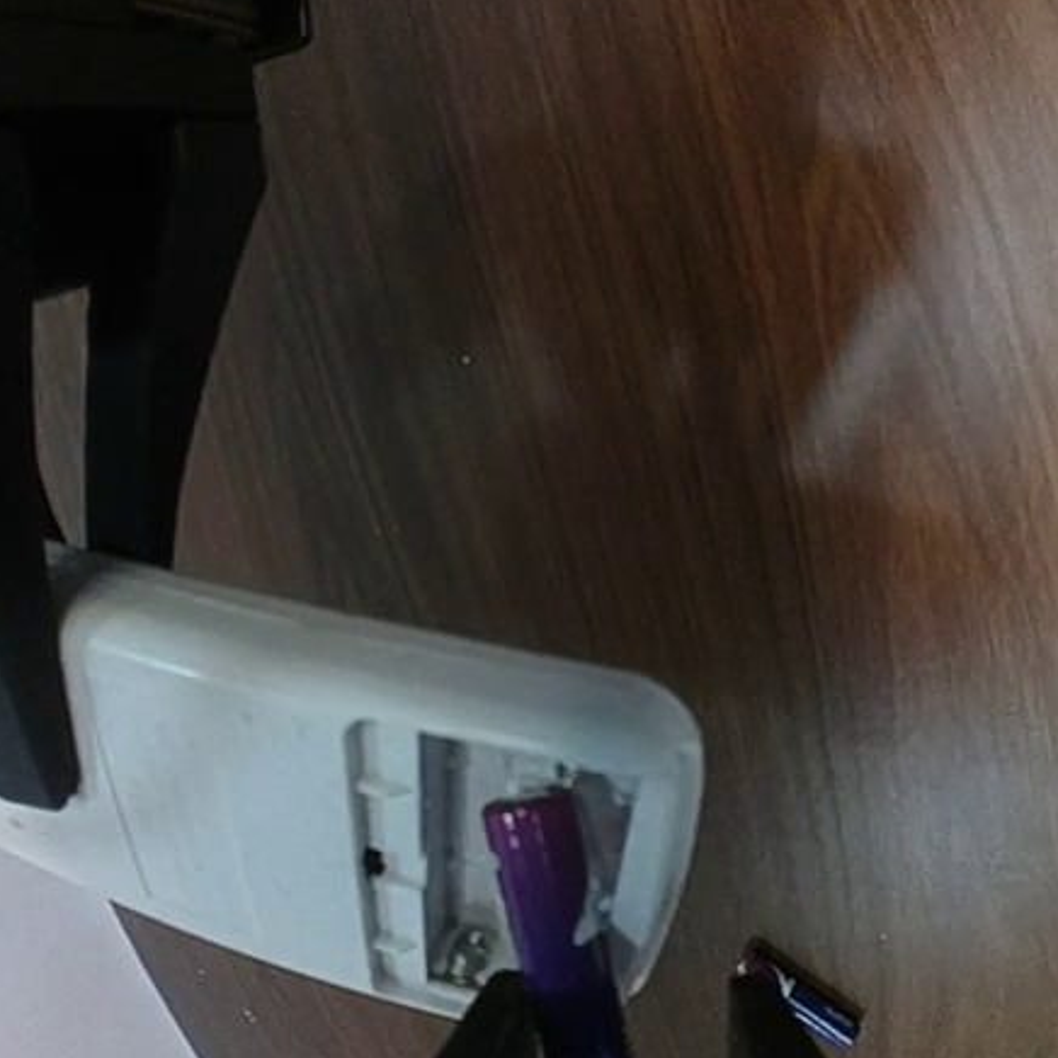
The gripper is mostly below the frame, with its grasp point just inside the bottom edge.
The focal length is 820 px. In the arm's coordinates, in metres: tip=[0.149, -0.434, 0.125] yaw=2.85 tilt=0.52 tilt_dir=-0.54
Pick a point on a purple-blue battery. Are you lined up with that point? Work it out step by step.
Purple-blue battery: pixel (535, 833)
Where the gripper would land: (631, 1008)
Offset right in the picture ≈ -0.006 m
Offset up in the picture ≈ 0.031 m
Picture right, in the arm's axes = (cos(yaw), sin(yaw)) = (cos(2.85), sin(2.85)) = (-0.958, 0.287)
Picture up, in the arm's axes = (-sin(yaw), cos(yaw)) = (-0.287, -0.958)
Move = offset right · picture right + offset up · picture up = -0.006 · (-0.958, 0.287) + 0.031 · (-0.287, -0.958) = (-0.003, -0.031) m
New position = tip + move = (0.149, -0.434) + (-0.003, -0.031) = (0.146, -0.465) m
Distance to move = √((-0.003)² + (-0.031)²) = 0.031 m
Lined up (within 0.02 m)? 0.031 ≥ 0.02, so no
